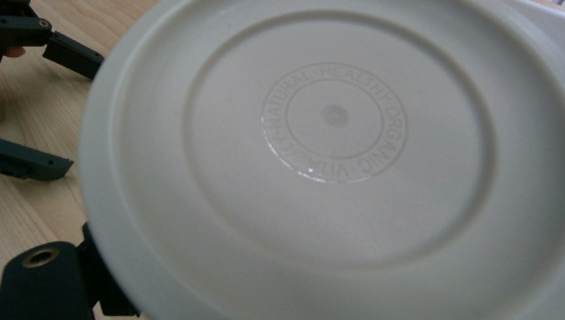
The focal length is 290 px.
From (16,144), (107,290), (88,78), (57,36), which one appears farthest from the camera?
(88,78)

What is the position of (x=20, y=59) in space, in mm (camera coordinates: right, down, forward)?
(-235, -90, 259)

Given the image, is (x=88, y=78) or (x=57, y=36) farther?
(x=88, y=78)

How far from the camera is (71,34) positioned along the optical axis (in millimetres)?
281

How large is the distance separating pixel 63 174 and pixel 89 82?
0.097 m

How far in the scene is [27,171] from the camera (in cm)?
17.1

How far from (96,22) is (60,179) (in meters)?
0.187

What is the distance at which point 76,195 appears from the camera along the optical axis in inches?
7.37

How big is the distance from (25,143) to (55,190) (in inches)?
2.11

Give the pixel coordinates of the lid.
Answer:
(333, 166)

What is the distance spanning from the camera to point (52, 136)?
0.214m

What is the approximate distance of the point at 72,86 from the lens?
9.55 inches

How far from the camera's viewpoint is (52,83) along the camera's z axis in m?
0.243

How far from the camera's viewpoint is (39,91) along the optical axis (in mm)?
238

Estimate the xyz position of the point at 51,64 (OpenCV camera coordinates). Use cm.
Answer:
(-20.6, -8.5, 25.6)

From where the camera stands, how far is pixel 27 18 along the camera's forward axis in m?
0.204
